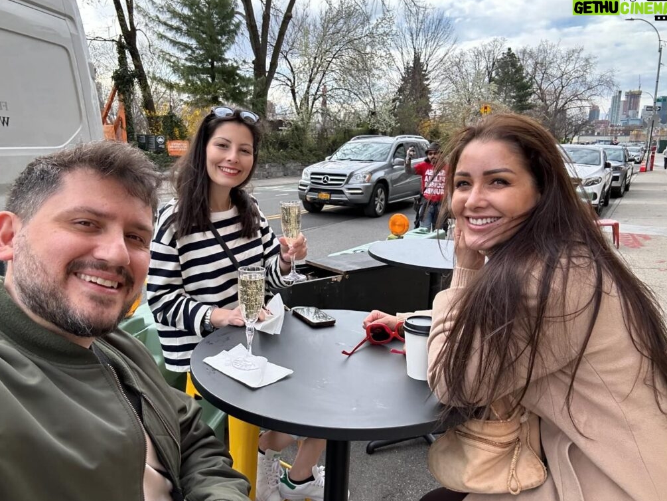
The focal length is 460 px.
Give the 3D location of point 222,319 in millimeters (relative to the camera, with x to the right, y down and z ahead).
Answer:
(-461, 284, 1902)

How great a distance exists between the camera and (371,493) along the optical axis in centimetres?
249

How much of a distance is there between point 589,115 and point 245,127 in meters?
54.8

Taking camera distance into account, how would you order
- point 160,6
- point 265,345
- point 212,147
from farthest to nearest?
point 160,6 → point 212,147 → point 265,345

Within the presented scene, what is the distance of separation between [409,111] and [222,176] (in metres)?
29.4

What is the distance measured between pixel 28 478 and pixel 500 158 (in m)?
1.42

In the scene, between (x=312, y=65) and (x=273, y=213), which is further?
(x=312, y=65)

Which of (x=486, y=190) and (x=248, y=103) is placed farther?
(x=248, y=103)

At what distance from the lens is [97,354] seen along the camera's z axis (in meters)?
1.20

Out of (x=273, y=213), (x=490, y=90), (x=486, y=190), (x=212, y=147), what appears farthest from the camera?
(x=490, y=90)

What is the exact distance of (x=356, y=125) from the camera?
1031 inches

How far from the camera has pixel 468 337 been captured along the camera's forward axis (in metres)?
1.24

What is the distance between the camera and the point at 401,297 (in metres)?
3.88

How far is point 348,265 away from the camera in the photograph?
3404mm

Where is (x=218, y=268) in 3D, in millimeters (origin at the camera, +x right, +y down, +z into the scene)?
(-522, 82, 2080)

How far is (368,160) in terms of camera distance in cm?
1127

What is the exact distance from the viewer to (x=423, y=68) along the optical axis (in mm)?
34071

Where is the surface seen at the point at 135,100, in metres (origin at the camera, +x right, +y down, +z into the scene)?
(-7.82, -5.90, 18.11)

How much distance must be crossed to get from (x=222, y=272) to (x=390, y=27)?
2683 cm

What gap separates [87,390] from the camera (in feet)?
3.41

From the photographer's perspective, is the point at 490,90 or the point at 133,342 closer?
the point at 133,342

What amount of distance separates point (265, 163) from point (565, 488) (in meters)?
21.2

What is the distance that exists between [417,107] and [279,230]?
26.1 metres
